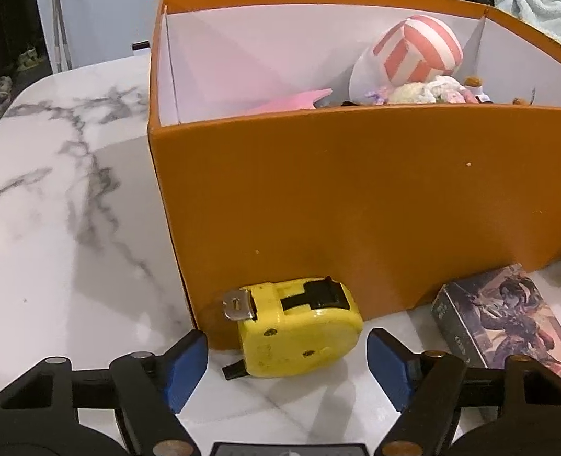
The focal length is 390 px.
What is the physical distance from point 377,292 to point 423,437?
0.111 metres

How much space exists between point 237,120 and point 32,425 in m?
0.084

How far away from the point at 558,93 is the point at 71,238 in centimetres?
37.4

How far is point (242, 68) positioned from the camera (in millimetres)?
290

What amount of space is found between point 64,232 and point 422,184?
21.8 cm

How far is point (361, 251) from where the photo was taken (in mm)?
144

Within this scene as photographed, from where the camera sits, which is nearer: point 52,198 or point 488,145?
point 488,145

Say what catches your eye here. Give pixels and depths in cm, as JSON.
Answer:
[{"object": "yellow tape measure", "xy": [297, 328], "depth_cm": 13.4}, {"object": "big orange box", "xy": [373, 187], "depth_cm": 12.3}, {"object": "pink striped plush", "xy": [415, 51], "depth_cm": 22.2}]

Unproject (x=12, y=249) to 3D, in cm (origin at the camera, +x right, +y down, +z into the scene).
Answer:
(-18.2, 1.3, 21.9)

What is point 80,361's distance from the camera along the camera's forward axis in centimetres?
16.9

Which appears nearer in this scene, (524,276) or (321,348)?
(321,348)

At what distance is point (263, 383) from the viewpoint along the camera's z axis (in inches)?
6.54

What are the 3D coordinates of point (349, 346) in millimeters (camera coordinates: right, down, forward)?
(28, 48, 153)

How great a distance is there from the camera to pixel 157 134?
93mm

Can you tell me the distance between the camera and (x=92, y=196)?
0.839 feet

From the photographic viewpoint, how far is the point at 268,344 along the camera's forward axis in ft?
0.443

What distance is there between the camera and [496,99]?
1.035 ft

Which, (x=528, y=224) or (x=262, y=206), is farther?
(x=528, y=224)
